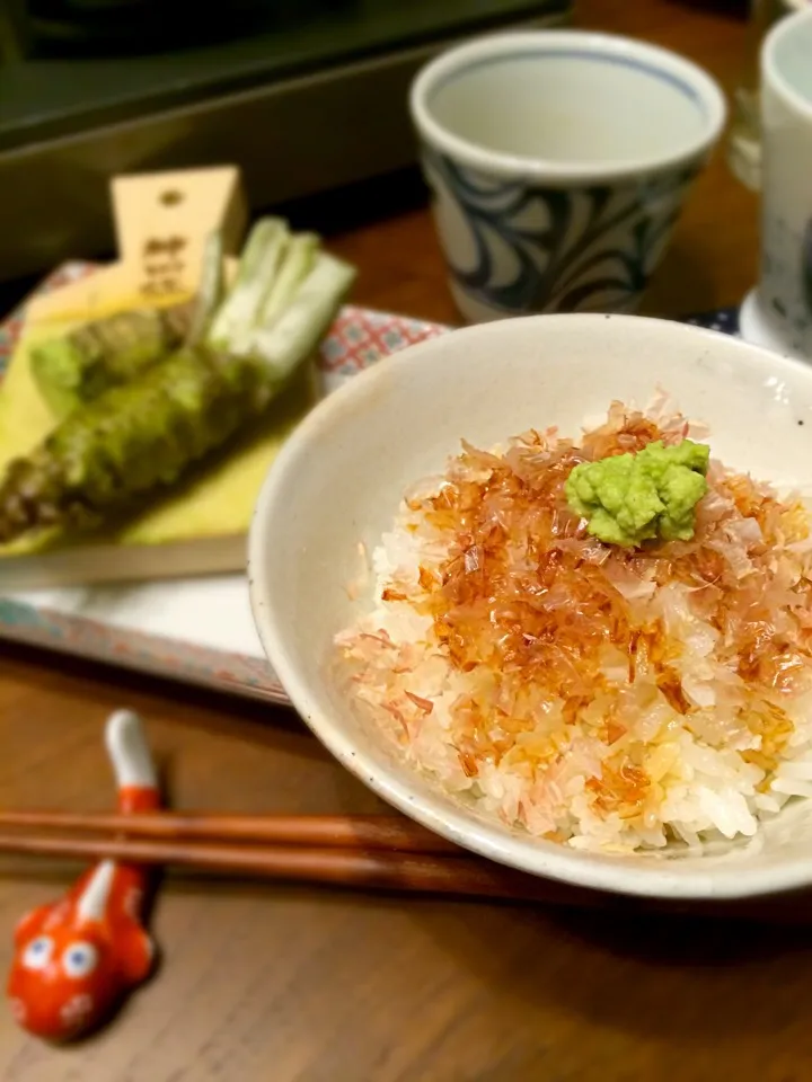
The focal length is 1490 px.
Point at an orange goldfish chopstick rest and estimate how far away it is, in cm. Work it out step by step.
Pixel: (89, 920)
Opposite edges: (53, 1039), (139, 719)
Apparent size = sqrt((139 - 53)^2 + (1039 - 719)^2) = 331 px
Real size: about 6.0 cm
Depth = focal length * real size / apparent size = 1490 * 6.0 / 331 = 27.0 cm
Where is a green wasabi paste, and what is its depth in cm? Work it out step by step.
Pixel: (641, 494)
Opposite edges: (572, 510), (704, 479)
Apparent size = sqrt((704 - 572)^2 + (510 - 479)^2) = 136 px
Real size: about 2.3 cm
Depth = focal length * real size / apparent size = 1490 * 2.3 / 136 = 25.2 cm
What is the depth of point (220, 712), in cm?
30.4
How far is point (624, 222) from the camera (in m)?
0.331
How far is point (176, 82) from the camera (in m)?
0.383
